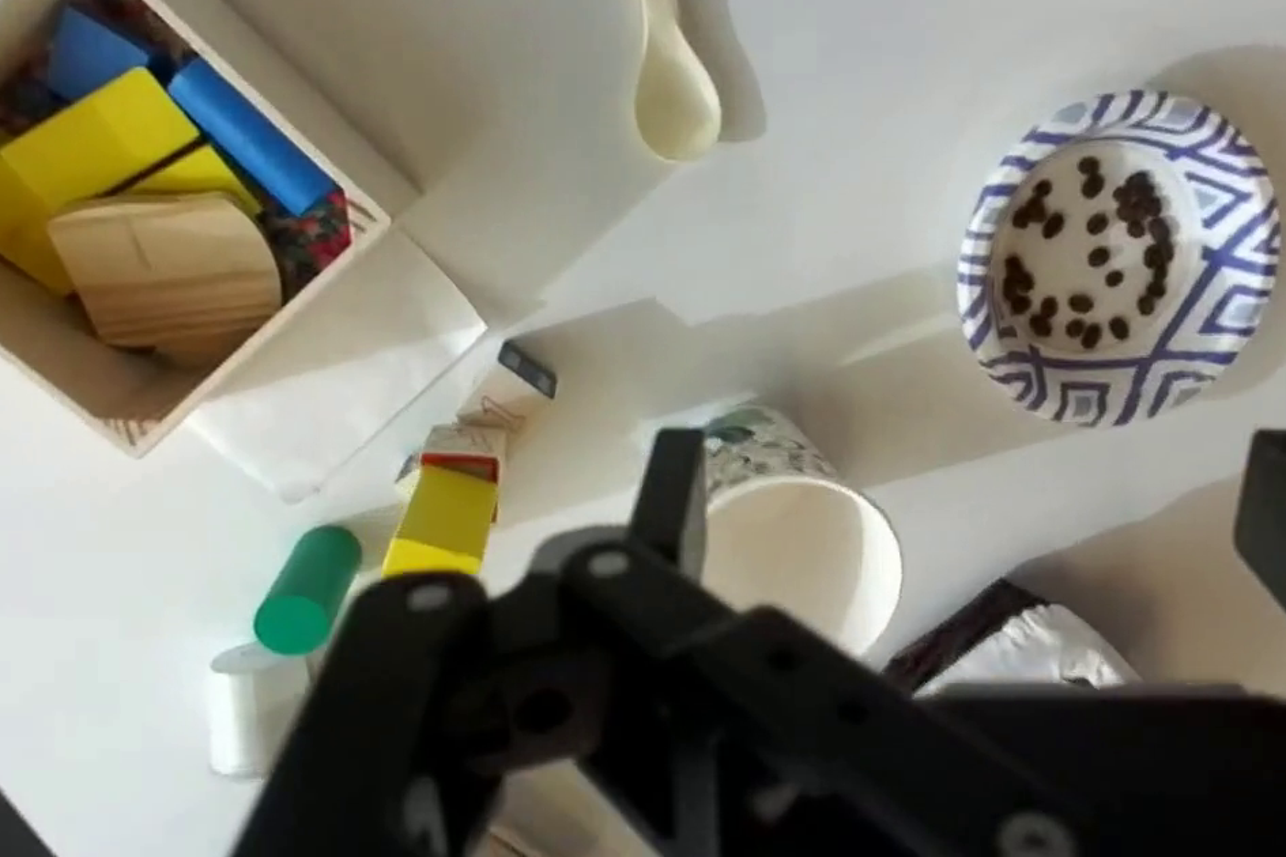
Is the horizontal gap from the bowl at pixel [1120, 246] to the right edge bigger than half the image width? No
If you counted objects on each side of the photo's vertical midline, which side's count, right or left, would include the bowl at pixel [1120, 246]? Right
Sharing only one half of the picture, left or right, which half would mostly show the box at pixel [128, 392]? Left
